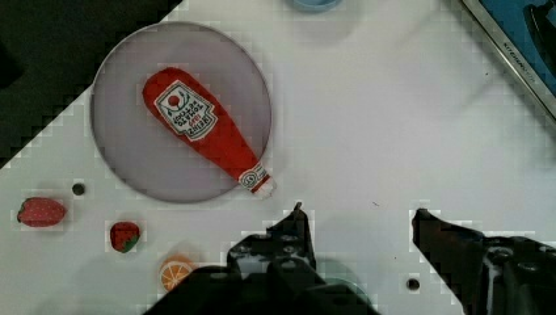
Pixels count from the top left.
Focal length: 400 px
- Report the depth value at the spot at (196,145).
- 52.4 centimeters
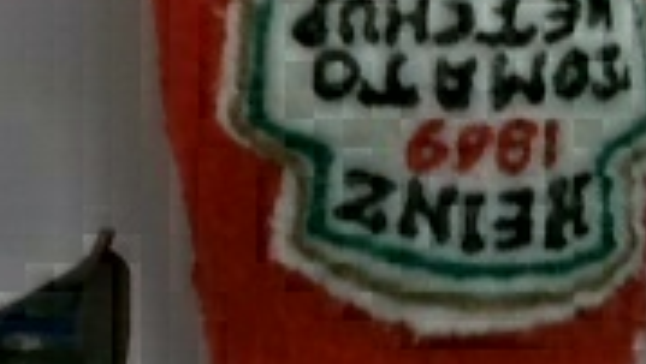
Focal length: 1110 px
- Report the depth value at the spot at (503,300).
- 14.9 centimeters
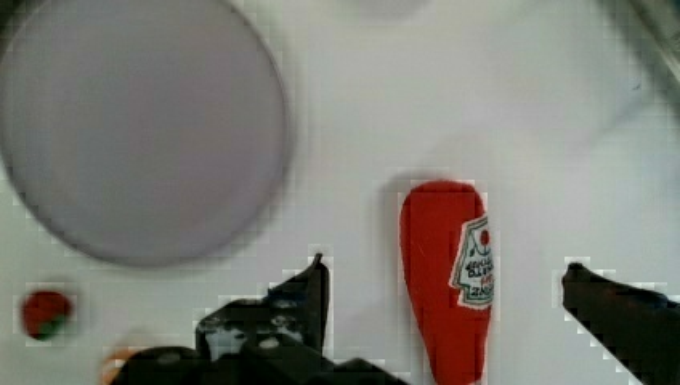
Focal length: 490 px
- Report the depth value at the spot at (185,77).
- 37.7 centimeters
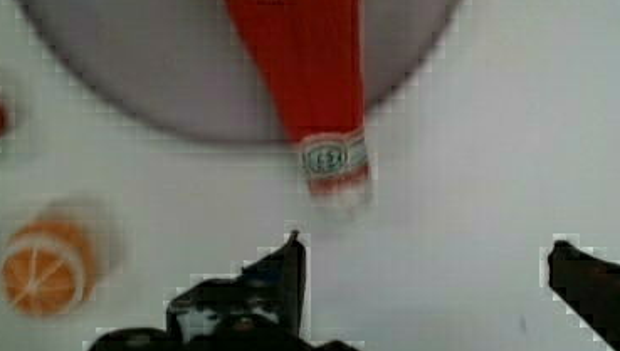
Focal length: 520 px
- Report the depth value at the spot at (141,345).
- 9.3 centimeters
